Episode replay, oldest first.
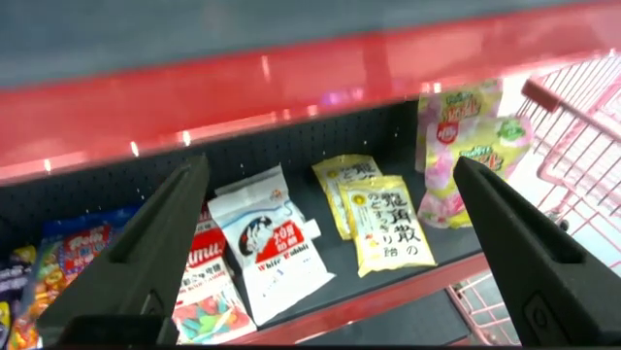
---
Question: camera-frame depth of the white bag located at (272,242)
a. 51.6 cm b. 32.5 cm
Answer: a

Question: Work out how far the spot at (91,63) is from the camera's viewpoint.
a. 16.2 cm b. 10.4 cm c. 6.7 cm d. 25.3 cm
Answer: a

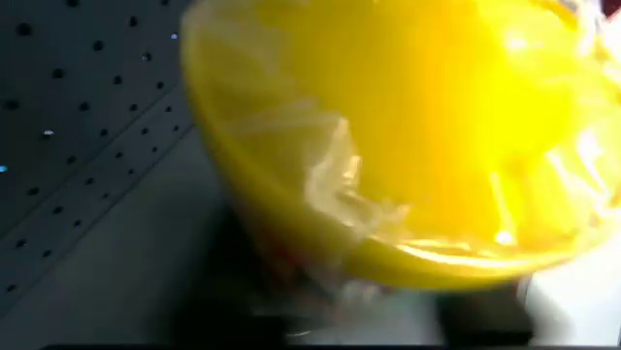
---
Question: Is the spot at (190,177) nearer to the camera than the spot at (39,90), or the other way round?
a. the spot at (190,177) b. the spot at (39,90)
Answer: b

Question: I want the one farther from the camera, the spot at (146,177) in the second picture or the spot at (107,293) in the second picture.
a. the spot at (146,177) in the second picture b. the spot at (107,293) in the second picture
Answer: a

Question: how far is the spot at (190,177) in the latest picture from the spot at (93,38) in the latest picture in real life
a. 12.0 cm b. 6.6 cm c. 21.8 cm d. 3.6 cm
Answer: a

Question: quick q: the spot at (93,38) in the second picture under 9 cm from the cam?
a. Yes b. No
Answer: b

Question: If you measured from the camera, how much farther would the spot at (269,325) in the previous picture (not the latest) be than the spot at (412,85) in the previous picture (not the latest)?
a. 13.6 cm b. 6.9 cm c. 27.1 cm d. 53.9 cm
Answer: c

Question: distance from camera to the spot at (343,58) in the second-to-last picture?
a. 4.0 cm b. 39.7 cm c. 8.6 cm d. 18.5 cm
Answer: d

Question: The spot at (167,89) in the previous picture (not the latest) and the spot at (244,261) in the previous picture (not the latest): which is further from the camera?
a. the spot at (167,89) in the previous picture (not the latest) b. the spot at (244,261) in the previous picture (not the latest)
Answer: b

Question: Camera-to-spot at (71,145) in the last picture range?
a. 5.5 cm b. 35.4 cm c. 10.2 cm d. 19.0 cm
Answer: d

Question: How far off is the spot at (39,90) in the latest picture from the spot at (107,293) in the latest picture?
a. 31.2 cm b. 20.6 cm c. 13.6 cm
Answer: c

